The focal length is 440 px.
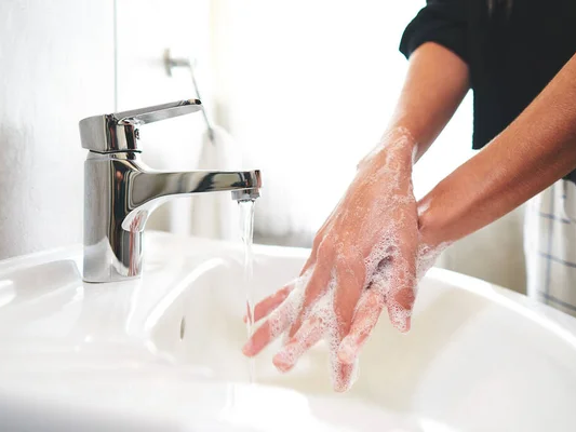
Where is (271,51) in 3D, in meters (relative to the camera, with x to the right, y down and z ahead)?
(-0.04, -0.43, 1.15)

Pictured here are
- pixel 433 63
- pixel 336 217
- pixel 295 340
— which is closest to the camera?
pixel 295 340

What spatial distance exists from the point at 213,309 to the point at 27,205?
0.79 feet

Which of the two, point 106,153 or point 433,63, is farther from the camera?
point 433,63

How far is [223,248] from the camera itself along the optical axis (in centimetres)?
68

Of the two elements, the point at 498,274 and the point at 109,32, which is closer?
the point at 109,32

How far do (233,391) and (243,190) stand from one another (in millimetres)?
223

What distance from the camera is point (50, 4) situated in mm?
503

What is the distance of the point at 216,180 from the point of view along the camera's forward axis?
41 centimetres

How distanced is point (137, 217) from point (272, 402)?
30 cm

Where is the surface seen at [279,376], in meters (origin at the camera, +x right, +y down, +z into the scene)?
(-0.01, 0.19, 0.53)

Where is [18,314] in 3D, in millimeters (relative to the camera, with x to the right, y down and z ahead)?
(-212, 78, 352)

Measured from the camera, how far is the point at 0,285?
39 centimetres

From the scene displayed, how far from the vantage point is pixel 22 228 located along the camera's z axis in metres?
0.48

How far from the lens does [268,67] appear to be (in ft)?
3.80

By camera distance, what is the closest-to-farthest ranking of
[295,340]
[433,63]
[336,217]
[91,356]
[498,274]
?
[91,356] → [295,340] → [336,217] → [433,63] → [498,274]

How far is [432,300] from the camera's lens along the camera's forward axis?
1.74 feet

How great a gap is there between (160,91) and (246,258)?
0.49m

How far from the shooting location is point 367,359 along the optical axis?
0.55 metres

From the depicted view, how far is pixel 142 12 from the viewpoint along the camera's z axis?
2.48 ft

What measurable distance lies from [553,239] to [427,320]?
0.39 meters

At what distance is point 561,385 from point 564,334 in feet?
0.18
